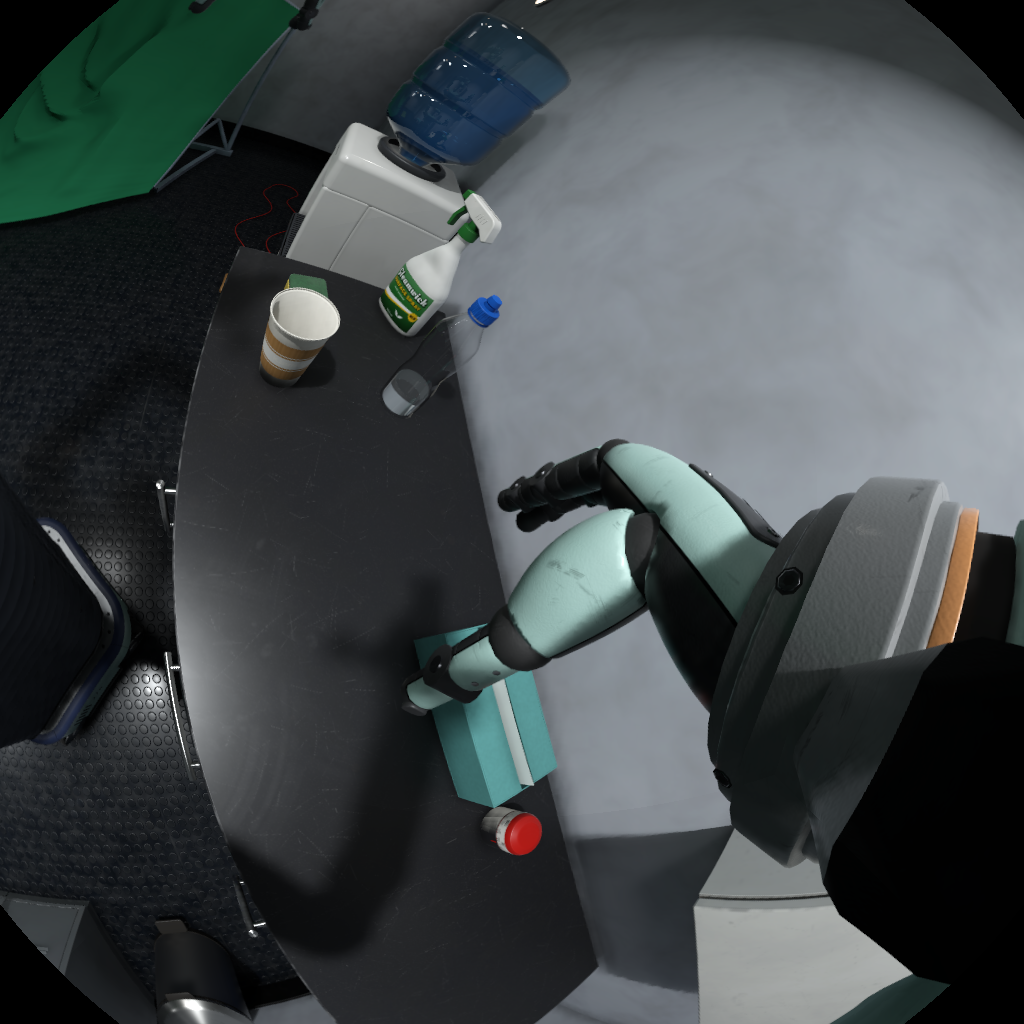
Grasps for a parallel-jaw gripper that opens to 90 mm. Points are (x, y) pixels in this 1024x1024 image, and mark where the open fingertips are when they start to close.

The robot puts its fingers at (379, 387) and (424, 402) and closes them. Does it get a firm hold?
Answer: Yes

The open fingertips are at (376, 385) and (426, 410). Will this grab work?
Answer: Yes

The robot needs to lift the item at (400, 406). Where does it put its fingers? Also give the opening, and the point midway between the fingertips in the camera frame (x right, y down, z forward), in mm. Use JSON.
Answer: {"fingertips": [[384, 379], [421, 411]], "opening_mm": 76, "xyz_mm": [-165, -176, 555]}

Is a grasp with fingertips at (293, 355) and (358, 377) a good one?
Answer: No

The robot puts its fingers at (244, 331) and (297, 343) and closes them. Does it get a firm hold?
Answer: No

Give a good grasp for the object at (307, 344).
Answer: [[258, 336], [324, 358]]

